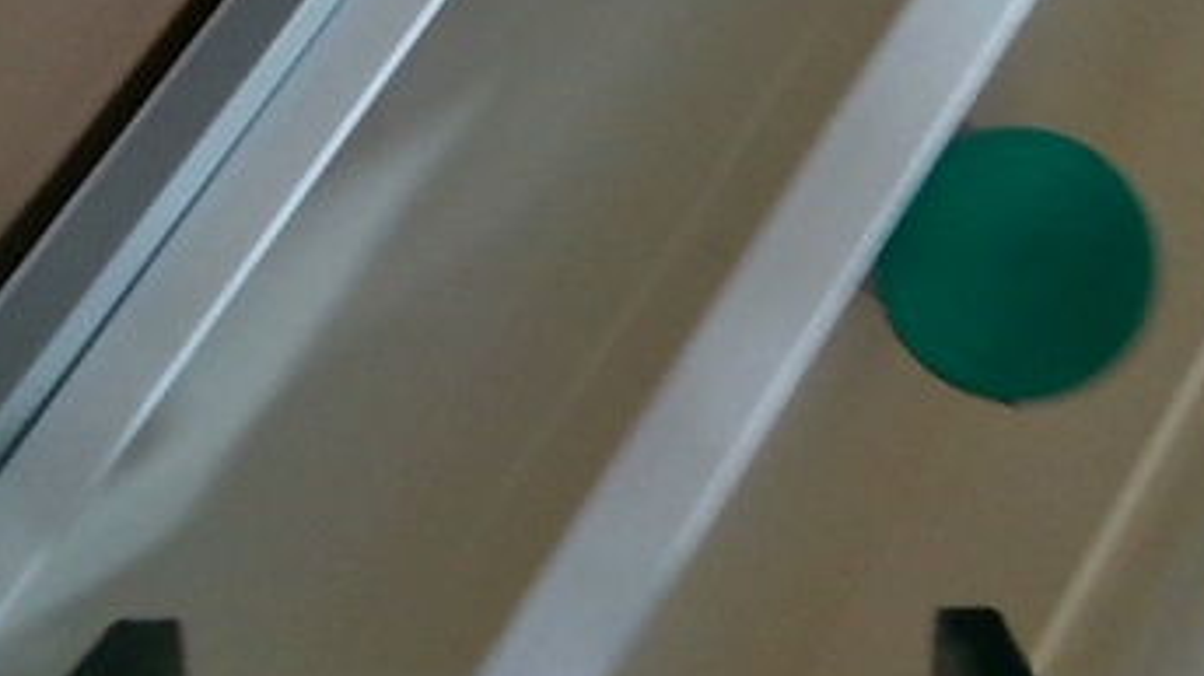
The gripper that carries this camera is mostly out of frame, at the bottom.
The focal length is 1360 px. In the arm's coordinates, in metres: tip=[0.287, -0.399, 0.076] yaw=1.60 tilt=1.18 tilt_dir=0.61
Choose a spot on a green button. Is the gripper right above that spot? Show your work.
Green button: pixel (1016, 260)
Spot straight below the gripper: (253, 406)
Error right in the picture ≈ 0.091 m
Error up in the picture ≈ -0.017 m (measured in the arm's xy plane; from this camera angle, the point appears above the landing spot)
Picture right, in the arm's axes = (cos(yaw), sin(yaw)) = (cos(1.60), sin(1.60)) = (-0.029, 1.000)
Picture up, in the arm's axes = (-sin(yaw), cos(yaw)) = (-1.000, -0.029)
Move = error right · picture right + error up · picture up = 0.091 · (-0.029, 1.000) + (-0.017) · (-1.000, -0.029) = (0.014, 0.091) m
Goal = tip + move = (0.287, -0.399) + (0.014, 0.091) = (0.301, -0.308) m
Length of the move = √(0.014² + 0.091²) = 0.092 m
Lined up (within 0.02 m)? 0.092 ≥ 0.02, so no
